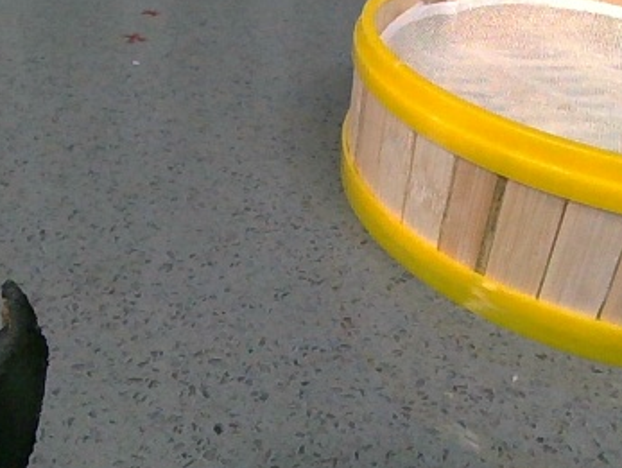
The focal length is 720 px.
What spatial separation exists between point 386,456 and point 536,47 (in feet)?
0.816

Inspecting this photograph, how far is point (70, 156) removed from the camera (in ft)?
0.988

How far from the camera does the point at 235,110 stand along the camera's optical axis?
0.350m

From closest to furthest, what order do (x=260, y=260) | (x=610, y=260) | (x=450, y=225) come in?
(x=610, y=260) → (x=450, y=225) → (x=260, y=260)

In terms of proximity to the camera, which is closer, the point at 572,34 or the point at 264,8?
the point at 572,34

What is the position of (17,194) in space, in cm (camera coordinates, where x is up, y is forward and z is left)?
(1.5, 27.5, 11.6)

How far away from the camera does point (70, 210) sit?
26.8cm

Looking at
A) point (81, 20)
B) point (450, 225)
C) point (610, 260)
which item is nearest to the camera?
point (610, 260)

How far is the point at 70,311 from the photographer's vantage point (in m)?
0.224

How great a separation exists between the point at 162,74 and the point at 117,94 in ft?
0.108

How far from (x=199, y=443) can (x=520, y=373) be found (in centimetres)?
9.7

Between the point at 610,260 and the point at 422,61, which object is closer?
the point at 610,260

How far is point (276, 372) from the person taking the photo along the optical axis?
0.209m

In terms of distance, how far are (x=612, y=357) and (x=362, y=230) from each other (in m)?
0.095

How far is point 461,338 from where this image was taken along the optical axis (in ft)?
0.749

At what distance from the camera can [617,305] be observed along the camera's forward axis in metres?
0.214

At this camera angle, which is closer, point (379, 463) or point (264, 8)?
point (379, 463)

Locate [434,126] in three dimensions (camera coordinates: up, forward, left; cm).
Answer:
(3.3, 22.1, -3.8)

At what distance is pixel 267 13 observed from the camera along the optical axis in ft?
1.563

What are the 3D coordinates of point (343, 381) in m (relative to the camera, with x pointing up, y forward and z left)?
(-0.042, 0.209, -0.009)

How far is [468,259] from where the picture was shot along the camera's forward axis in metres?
0.232

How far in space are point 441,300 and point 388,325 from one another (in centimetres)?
2.3

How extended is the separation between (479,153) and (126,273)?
12.1 cm
